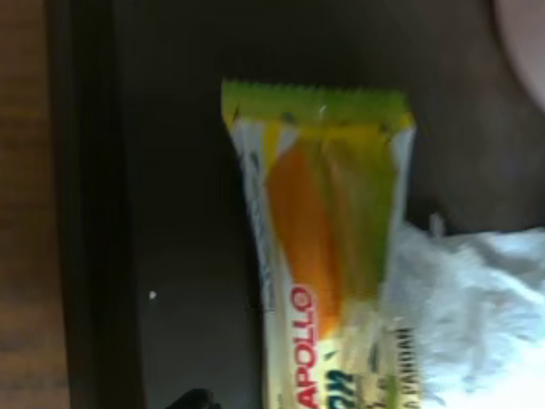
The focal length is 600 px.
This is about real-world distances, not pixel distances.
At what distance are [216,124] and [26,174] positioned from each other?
0.049 meters

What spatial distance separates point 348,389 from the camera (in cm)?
15.1

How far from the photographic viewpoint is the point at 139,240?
0.165 m

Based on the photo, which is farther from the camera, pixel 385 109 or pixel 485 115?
pixel 485 115

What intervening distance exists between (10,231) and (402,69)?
116 millimetres

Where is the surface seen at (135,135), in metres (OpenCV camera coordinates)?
(-0.035, -0.018, 0.168)

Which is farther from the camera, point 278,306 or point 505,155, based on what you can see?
point 505,155

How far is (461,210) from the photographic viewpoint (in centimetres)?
17.5

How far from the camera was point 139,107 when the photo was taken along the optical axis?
16.9cm

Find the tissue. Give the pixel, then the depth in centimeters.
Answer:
[479, 358], 14.8 centimeters

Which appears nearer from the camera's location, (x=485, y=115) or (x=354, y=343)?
(x=354, y=343)

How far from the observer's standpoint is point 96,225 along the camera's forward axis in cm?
16.5

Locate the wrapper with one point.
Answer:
(323, 336)

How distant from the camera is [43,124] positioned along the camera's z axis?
16.9 cm

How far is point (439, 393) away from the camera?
14.3 cm

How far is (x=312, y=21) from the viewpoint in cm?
17.7

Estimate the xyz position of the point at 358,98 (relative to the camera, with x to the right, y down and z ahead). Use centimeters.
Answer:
(2.3, -2.8, 15.8)

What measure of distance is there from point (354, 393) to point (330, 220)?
45 mm

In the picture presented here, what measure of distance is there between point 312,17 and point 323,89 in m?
0.028
